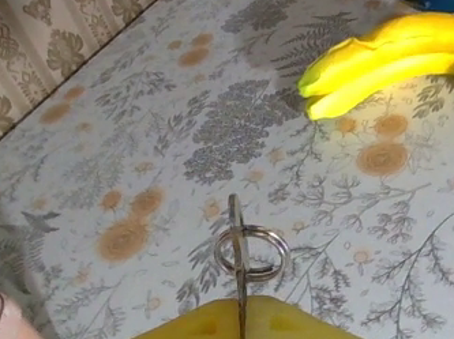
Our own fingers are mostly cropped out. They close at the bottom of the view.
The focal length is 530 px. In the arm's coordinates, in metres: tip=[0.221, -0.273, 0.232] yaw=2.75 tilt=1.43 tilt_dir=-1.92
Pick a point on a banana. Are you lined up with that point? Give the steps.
Banana: at (408, 57)
Where the gripper would land if it went straight down: below the image
Gap right in the image ≈ 0.101 m
Gap up in the image ≈ 0.356 m
Image right, in the arm's axes = (cos(yaw), sin(yaw)) = (cos(2.75), sin(2.75)) = (-0.924, 0.382)
Image up, in the arm's axes = (-sin(yaw), cos(yaw)) = (-0.382, -0.924)
Move = gap right * image right + gap up * image up = 0.101 * (-0.924, 0.382) + 0.356 * (-0.382, -0.924) = (-0.229, -0.290) m
New position = tip + move = (0.221, -0.273) + (-0.229, -0.290) = (-0.008, -0.563) m
Length of the move = sqrt((-0.229)^2 + (-0.290)^2) = 0.370 m
Lined up (within 0.02 m)? 0.370 >= 0.02, so no
